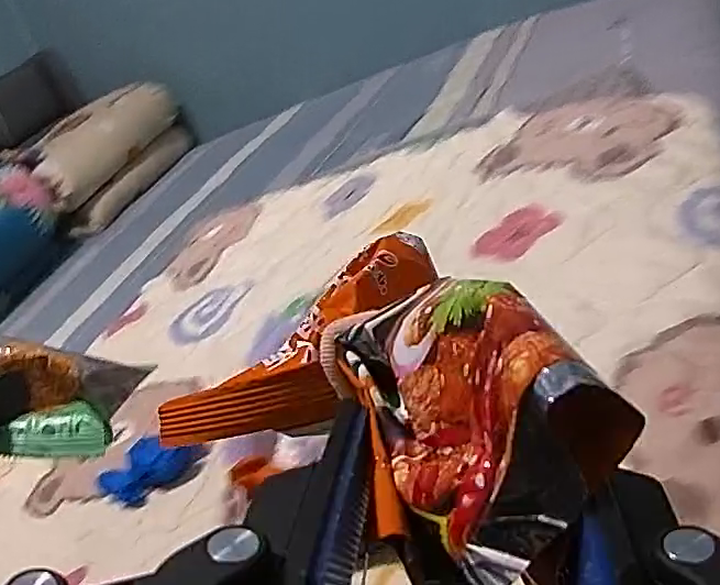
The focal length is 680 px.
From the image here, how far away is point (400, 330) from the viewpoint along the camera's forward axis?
0.123m

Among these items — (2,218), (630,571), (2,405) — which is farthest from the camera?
(2,218)

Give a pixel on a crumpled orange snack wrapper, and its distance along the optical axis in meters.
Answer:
(458, 412), 0.101 meters

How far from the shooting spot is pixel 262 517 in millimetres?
94

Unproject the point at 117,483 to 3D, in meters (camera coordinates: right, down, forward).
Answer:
(-0.230, 0.178, 0.586)

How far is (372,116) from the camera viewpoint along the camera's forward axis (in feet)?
4.831

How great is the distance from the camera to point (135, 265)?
1363mm

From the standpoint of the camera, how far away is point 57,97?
243.1cm

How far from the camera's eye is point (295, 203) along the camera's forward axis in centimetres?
96.2

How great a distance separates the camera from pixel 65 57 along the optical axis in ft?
7.862

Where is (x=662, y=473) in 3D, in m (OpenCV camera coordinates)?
(0.152, 0.096, 0.314)

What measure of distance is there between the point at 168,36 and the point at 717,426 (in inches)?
87.39

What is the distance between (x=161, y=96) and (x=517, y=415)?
228.7 cm

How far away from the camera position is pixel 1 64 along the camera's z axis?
7.774ft

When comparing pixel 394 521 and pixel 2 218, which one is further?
pixel 2 218

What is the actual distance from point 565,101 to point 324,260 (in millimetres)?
364

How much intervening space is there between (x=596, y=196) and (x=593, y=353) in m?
0.212

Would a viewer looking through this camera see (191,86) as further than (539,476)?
Yes
